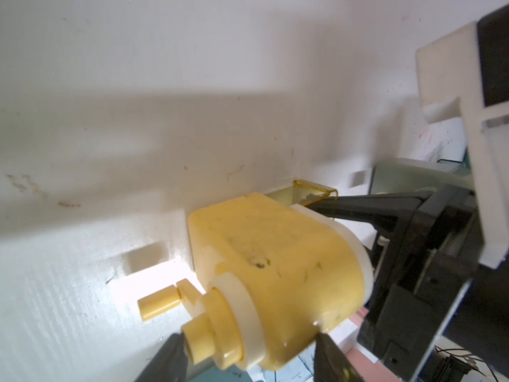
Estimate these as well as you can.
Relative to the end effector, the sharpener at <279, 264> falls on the right.
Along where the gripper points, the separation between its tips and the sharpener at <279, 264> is 1.1 centimetres.
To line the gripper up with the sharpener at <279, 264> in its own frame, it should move 1.1 centimetres right and 2.9 centimetres up.
